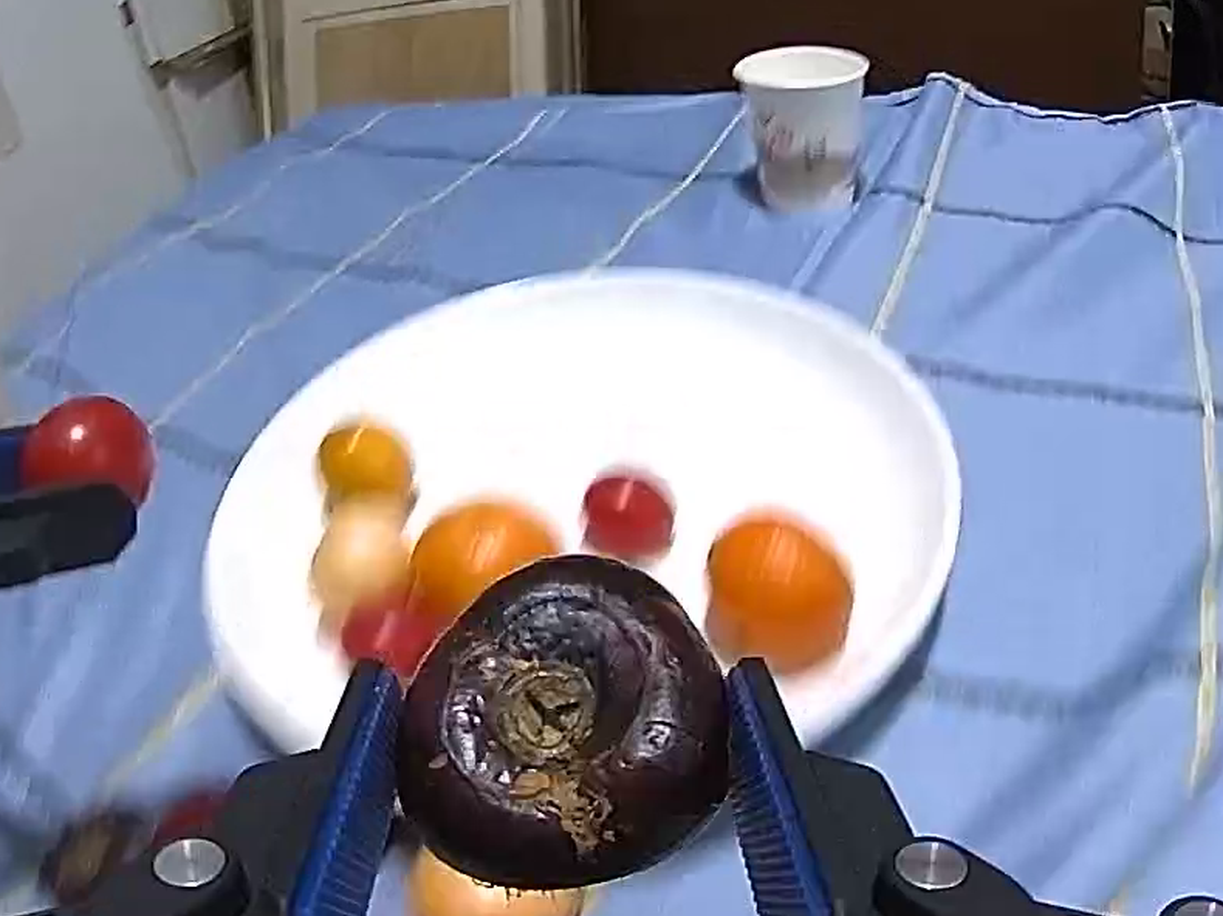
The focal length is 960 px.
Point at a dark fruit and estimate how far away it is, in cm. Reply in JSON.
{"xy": [562, 746], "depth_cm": 10.7}
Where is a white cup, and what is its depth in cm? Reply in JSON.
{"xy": [804, 90], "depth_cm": 46.3}
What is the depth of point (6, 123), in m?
1.27
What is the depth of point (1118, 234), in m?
0.44
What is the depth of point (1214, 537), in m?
0.28
